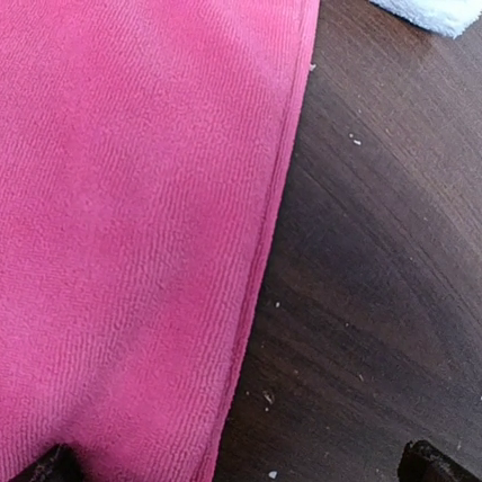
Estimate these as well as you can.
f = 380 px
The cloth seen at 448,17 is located 21.3 centimetres from the end effector's fingertips.
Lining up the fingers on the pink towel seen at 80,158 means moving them 4.5 centimetres to the left and 7.6 centimetres up.
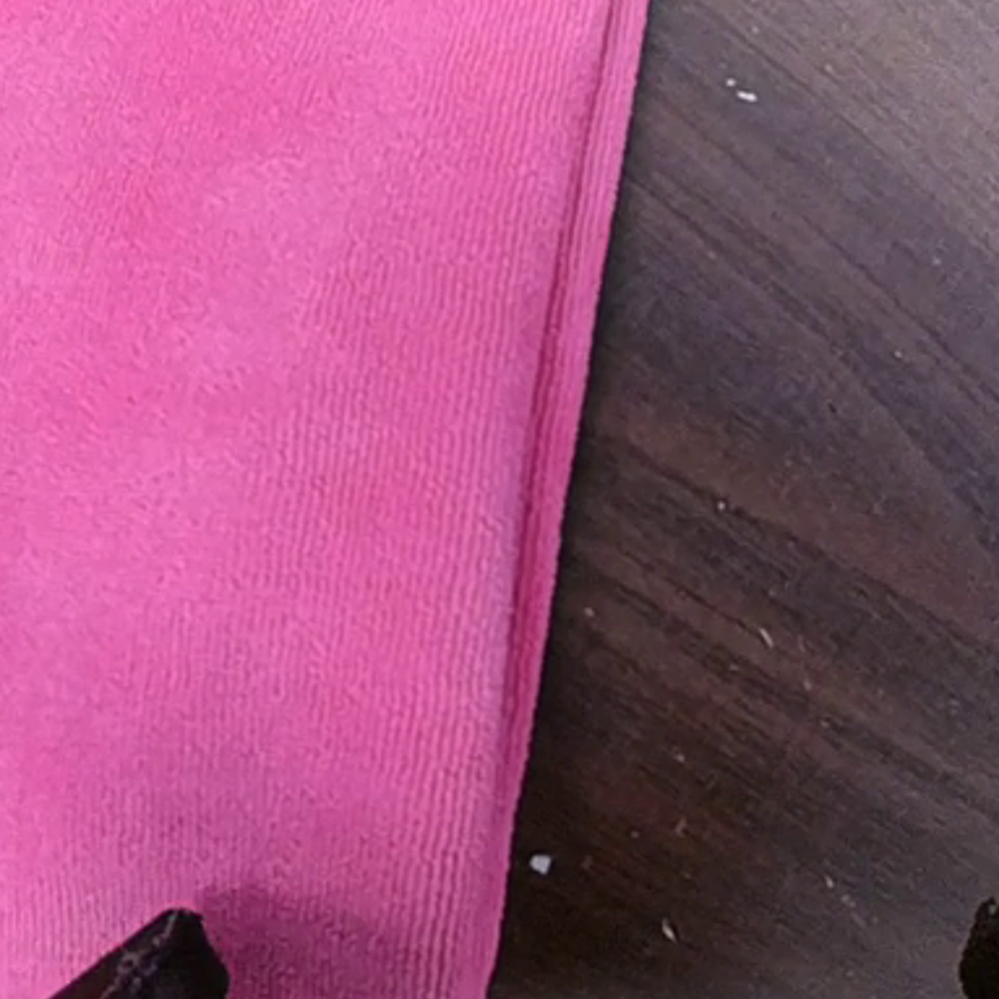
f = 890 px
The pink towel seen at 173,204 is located 11.1 centimetres from the end effector's fingertips.
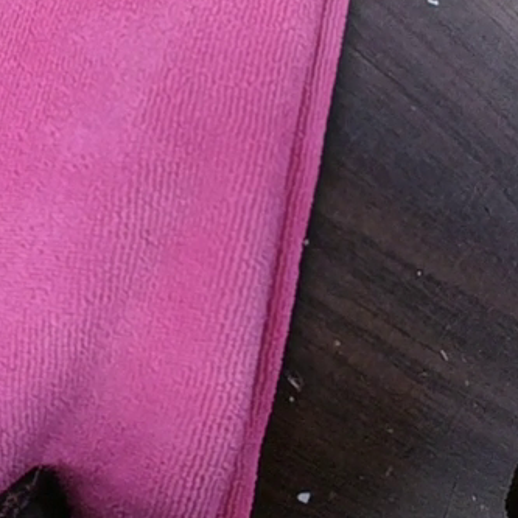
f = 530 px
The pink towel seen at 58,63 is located 9.6 centimetres from the end effector's fingertips.
